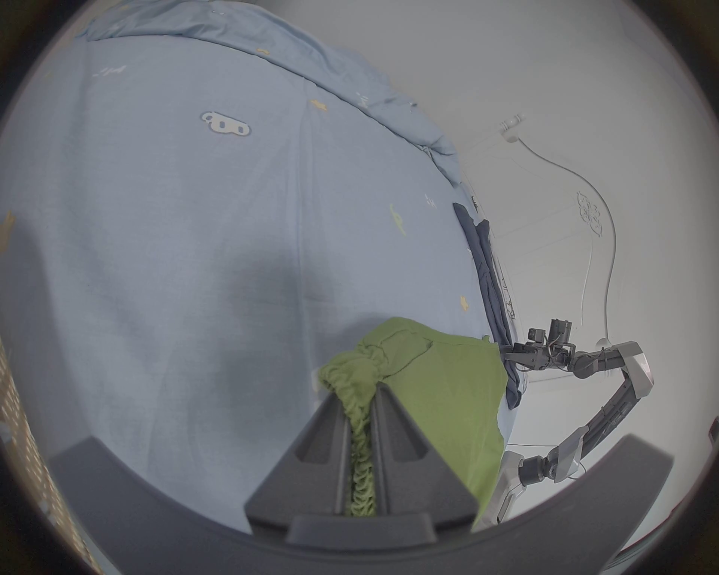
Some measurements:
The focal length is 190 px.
Give me the depth of the spot at [248, 276]. (Unit: centimetres) Just the number.
11.4
Give me the depth of the spot at [257, 354]. (Unit: centimetres) Just the number.
10.4
Give me the depth of the spot at [238, 348]. (Unit: centimetres) Just the number.
9.8
Give me the depth of the spot at [235, 417]. (Unit: centimetres) Just the number.
8.4
Give me the depth of the spot at [322, 417]. (Unit: centimetres) Just the number.
6.8
Give me the depth of the spot at [491, 155]. (Unit: centimetres) Just the number.
85.3
how far the spot at [322, 417] from the spot at [235, 417]
(Unit: centimetres) Just the number.
6.0
